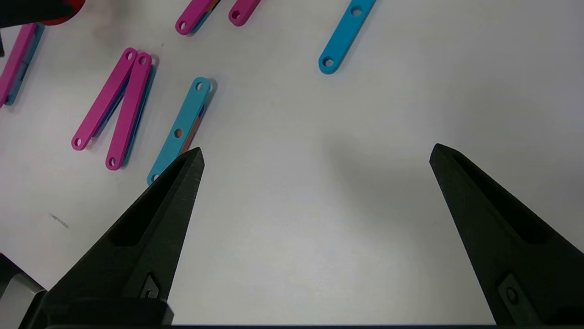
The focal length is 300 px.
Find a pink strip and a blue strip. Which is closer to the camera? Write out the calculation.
Pink strip: at (143, 66), depth ≈ 31.2 cm
Blue strip: at (353, 18), depth ≈ 25.7 cm
Comparison: 25.7 < 31.2
Closer to the camera: blue strip
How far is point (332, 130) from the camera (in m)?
0.26
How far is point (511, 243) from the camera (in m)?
0.08
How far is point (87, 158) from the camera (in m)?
0.34
